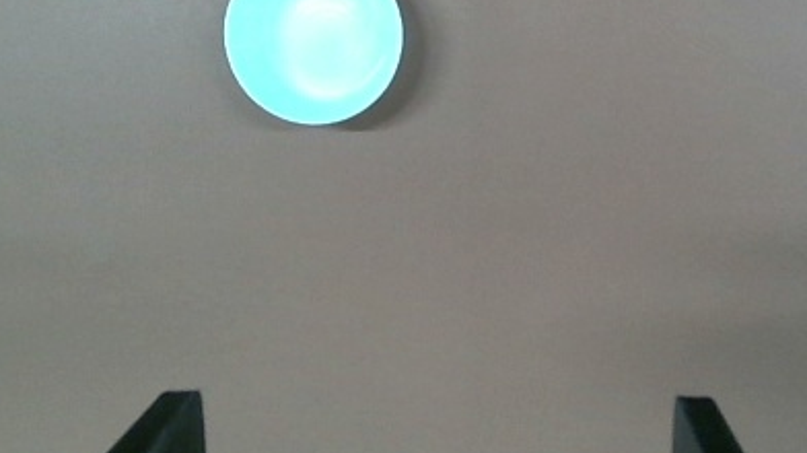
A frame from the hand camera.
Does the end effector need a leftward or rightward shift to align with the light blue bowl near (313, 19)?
Left.
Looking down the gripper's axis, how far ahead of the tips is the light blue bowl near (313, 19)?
It's 0.411 meters.
